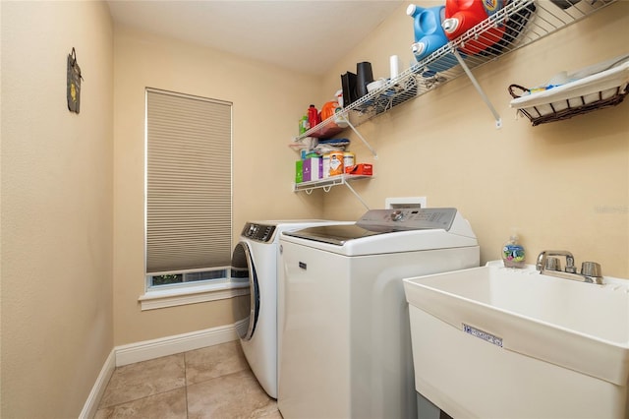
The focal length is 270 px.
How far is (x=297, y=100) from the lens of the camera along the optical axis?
274 centimetres

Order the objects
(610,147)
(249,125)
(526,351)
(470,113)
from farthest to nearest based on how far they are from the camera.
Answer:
1. (249,125)
2. (470,113)
3. (610,147)
4. (526,351)

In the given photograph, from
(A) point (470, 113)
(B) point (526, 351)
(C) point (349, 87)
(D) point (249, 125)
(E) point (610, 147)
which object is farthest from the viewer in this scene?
(D) point (249, 125)

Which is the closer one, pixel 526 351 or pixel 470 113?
pixel 526 351

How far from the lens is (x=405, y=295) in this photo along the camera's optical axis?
3.37ft

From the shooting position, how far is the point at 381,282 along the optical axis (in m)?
1.01

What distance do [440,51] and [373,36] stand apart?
109cm

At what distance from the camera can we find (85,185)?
1417mm

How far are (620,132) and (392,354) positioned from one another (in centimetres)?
110

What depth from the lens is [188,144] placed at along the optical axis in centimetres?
228

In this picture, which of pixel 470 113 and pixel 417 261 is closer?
pixel 417 261

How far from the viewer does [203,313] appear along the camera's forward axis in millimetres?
2307

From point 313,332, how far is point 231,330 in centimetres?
156

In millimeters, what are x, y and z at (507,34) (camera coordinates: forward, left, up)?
(1138, -820, 741)

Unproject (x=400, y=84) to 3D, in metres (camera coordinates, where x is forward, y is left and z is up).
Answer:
(1.54, -0.50, 0.72)

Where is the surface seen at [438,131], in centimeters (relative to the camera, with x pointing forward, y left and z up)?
(156, -72, 46)

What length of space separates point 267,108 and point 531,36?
2.02m

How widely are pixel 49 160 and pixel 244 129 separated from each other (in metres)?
1.62

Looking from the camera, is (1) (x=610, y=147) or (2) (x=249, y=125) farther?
(2) (x=249, y=125)

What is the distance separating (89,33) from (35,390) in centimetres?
171

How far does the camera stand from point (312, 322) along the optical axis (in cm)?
116

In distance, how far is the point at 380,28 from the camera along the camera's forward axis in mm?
1992

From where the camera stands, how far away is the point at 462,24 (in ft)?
3.54
